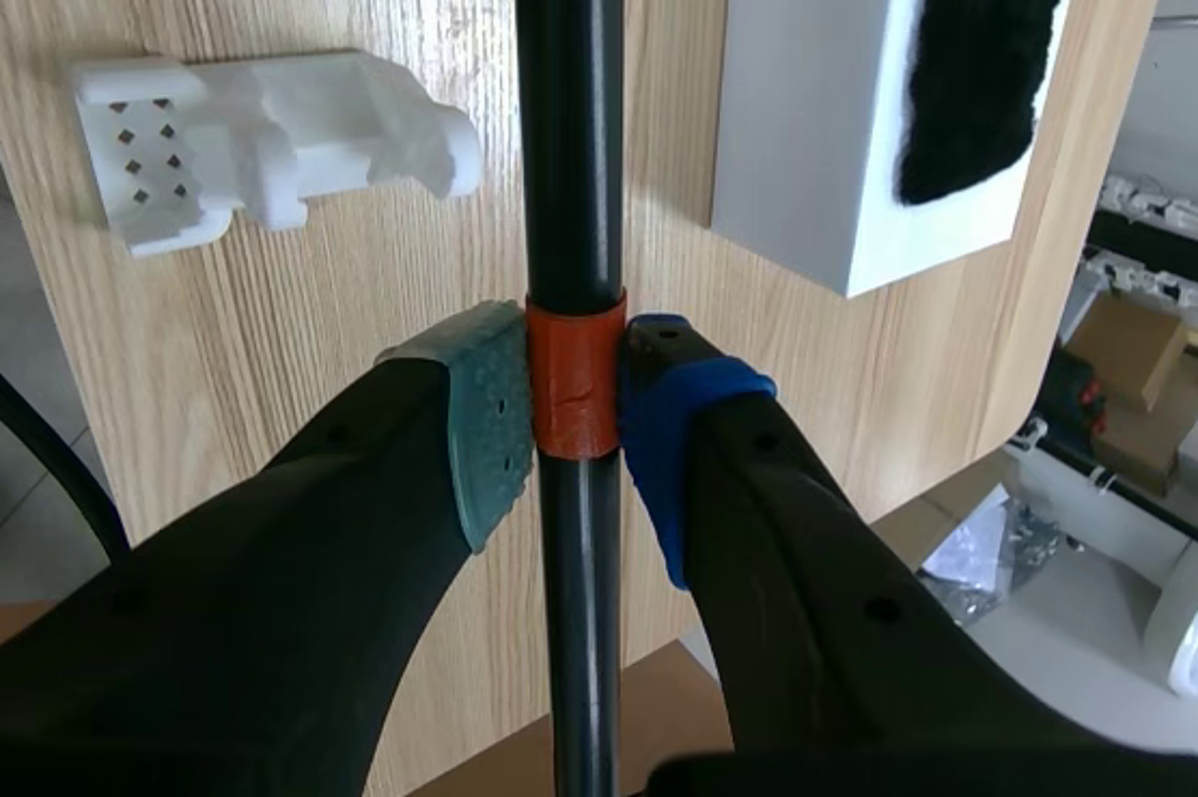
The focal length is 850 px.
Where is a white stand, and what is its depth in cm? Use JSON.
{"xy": [268, 147], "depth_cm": 19.5}
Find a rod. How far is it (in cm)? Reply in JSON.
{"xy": [565, 65], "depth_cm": 9.9}
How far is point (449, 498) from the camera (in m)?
0.100
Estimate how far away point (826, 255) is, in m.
0.315
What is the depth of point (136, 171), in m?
0.224
